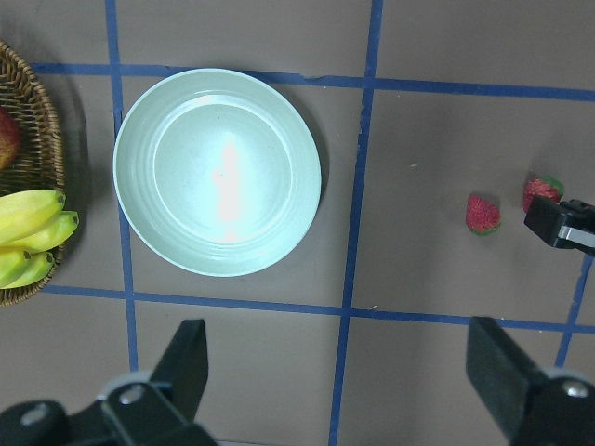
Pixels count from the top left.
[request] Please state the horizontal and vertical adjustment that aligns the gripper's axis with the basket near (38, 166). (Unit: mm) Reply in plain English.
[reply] In the end effector's frame, pointing the fingers straight at the basket near (38, 166) calls for a shift of 282 mm left and 36 mm up.
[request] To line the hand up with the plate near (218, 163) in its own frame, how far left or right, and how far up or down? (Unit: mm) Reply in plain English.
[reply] To center the plate near (218, 163) on the tool axis, the gripper moves 102 mm left and 40 mm up.
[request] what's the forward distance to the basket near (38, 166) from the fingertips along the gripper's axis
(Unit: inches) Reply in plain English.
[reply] Along where the gripper points, the separation between its tips and the basket near (38, 166) is 10.9 in.
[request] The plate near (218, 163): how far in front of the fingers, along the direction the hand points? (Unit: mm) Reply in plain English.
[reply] For the fingertips to be even with the plate near (218, 163), the arm must advance 275 mm.
